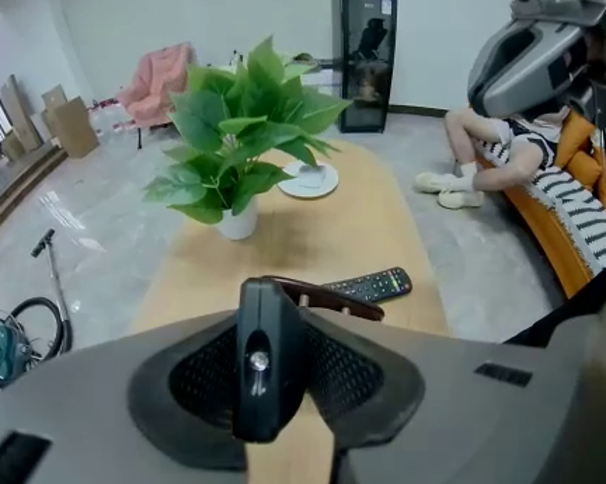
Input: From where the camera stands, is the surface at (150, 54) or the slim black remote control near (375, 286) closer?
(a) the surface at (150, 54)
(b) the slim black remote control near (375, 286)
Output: (b)
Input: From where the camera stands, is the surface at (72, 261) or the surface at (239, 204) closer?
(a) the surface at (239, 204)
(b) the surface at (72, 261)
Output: (a)
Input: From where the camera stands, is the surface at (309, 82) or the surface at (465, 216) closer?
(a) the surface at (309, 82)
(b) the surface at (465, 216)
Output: (b)
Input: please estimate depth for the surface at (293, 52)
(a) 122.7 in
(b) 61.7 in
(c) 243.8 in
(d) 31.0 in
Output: (b)
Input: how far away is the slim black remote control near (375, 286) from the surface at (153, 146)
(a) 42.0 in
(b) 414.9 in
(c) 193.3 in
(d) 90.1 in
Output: (d)
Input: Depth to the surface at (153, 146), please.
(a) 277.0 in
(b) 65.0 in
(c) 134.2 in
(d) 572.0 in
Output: (b)
